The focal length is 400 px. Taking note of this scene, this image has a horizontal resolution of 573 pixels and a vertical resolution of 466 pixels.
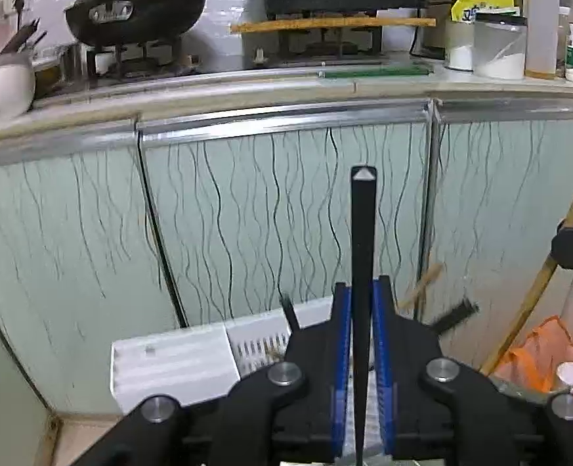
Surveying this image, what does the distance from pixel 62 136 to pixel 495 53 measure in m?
0.736

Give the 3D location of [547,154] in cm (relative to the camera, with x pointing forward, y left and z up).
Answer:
(61.5, -47.3, 13.8)

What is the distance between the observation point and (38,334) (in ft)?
2.353

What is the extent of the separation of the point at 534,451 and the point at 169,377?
0.916ft

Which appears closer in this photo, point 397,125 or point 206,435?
point 206,435

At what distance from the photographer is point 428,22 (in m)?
0.660

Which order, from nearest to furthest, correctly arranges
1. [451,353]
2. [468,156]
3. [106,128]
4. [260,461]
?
[260,461]
[106,128]
[468,156]
[451,353]

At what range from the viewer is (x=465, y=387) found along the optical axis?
7.0 centimetres

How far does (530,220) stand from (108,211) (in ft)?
2.500

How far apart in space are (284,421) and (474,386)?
3.8 cm

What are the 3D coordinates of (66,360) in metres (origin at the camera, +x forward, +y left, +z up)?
(0.757, 0.487, -0.280)

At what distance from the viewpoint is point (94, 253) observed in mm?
640

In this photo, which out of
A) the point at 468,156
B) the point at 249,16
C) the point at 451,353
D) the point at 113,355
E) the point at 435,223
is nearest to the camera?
the point at 113,355

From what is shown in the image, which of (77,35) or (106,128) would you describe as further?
(77,35)

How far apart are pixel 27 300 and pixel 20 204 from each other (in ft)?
0.674

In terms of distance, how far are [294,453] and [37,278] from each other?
752 mm

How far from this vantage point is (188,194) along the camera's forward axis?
60.8 centimetres

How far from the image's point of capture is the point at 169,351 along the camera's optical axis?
317mm

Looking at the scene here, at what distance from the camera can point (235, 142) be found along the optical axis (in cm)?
57.6

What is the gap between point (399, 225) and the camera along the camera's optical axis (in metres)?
0.665

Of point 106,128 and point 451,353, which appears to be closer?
point 106,128

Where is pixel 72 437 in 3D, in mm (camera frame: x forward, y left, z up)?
(853, 580, -534)

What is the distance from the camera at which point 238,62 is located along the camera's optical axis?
81.7 cm
